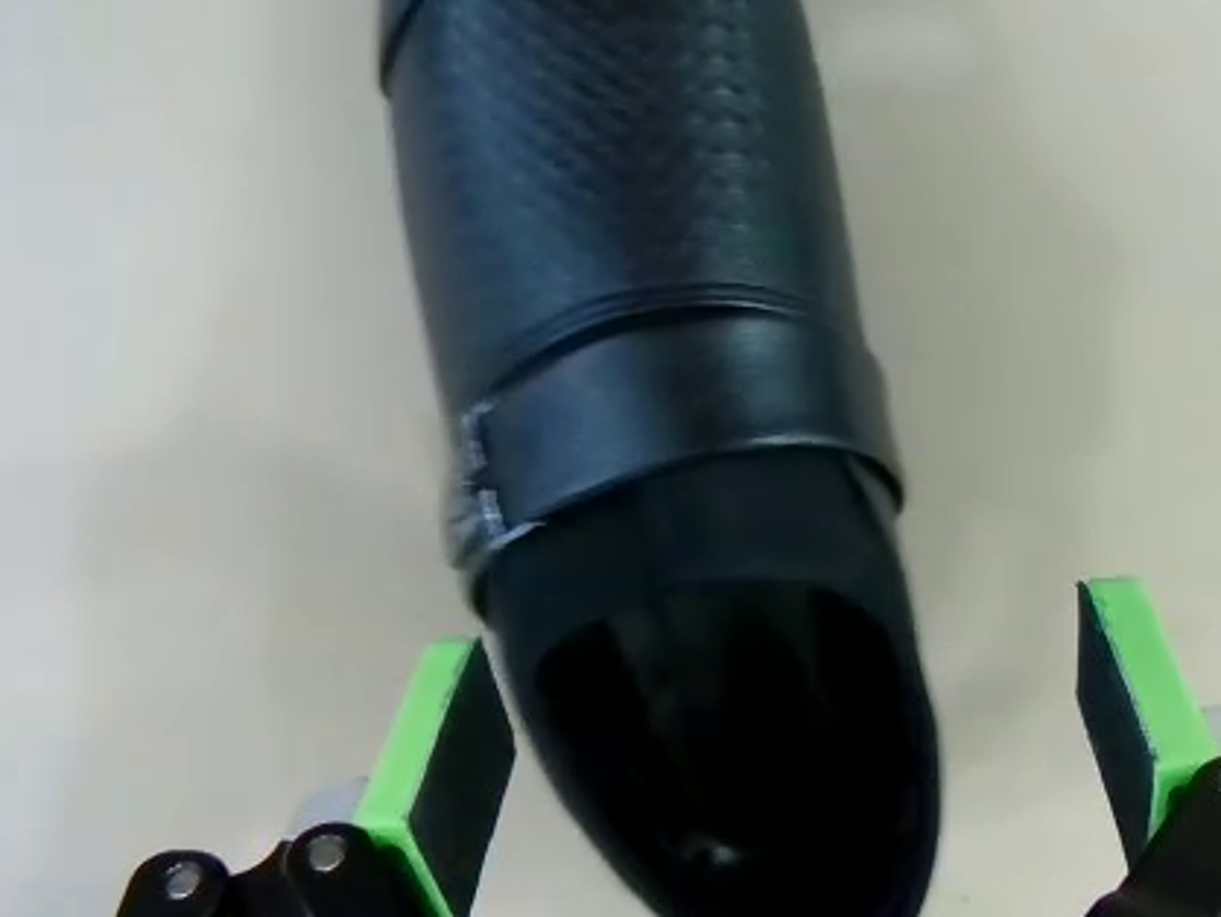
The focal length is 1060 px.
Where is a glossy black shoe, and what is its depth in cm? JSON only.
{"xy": [679, 492], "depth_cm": 14.8}
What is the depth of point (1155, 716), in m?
0.104
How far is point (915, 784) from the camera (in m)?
0.167
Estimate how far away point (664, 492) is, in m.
0.148
